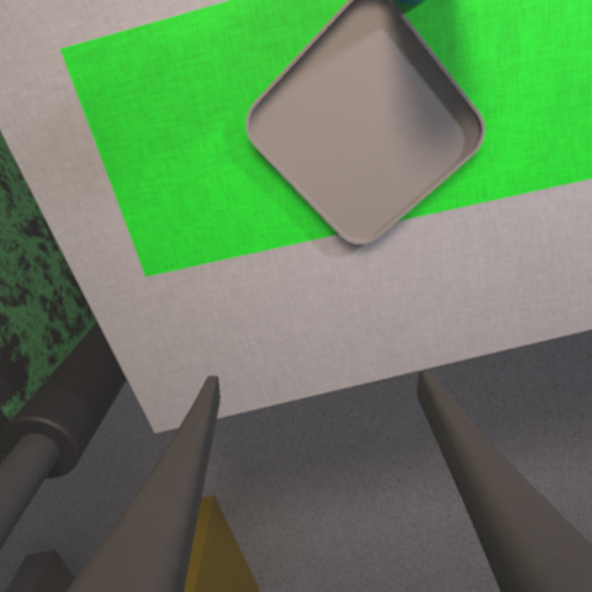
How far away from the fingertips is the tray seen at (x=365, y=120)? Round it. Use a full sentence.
The Euclidean distance from the gripper fingertips to the tray seen at (x=365, y=120) is 0.32 metres.
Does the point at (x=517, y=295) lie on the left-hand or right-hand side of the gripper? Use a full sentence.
To line up with the point at (x=517, y=295), the gripper must shift right.
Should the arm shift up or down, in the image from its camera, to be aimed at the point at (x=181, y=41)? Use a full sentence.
For the jaws to point directly at the point at (x=181, y=41), the camera frame direction is up.
